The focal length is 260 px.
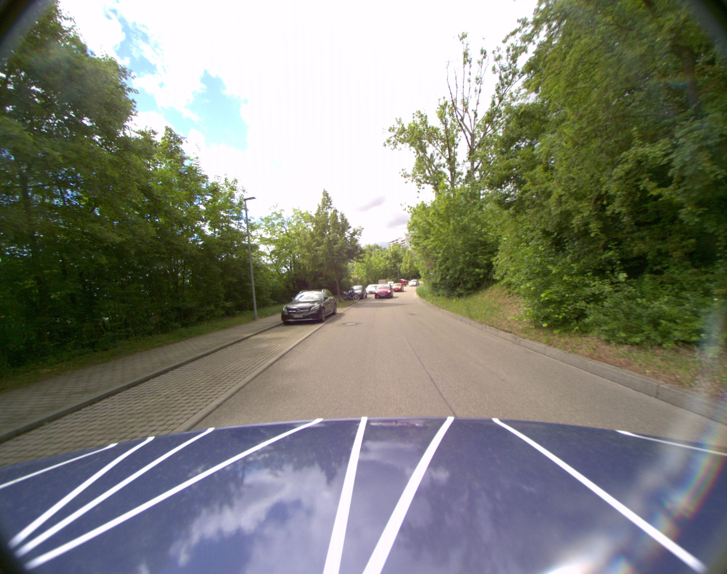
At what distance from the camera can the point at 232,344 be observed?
25.6 ft

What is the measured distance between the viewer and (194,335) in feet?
30.3

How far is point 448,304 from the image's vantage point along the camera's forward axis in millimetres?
14882

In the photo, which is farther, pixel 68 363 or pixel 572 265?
pixel 68 363

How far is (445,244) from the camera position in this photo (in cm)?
1422

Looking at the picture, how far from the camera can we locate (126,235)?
6020 millimetres

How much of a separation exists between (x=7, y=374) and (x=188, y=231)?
21.1 ft

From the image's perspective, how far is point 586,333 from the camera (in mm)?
5374

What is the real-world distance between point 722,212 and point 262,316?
1523 centimetres

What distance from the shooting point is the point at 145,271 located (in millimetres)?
8422

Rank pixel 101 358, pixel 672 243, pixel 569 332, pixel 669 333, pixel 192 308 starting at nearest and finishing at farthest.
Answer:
pixel 669 333 < pixel 672 243 < pixel 569 332 < pixel 101 358 < pixel 192 308

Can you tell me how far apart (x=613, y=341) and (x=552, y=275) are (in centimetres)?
162

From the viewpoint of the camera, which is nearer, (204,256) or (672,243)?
(672,243)

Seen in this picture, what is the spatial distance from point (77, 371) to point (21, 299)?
10.1ft

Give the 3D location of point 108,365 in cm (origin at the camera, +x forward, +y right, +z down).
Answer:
(604, -607, 179)

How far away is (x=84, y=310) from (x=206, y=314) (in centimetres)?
499

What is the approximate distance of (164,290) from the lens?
9182mm

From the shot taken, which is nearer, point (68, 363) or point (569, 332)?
point (569, 332)

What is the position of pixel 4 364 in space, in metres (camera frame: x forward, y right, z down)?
(5.45, -7.68, 1.59)

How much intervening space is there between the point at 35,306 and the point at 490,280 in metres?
16.6

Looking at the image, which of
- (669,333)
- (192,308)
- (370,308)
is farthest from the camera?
(370,308)

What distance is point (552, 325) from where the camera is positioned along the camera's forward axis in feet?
19.2

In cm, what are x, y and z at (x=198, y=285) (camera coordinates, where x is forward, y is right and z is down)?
(1101, -716, -19)
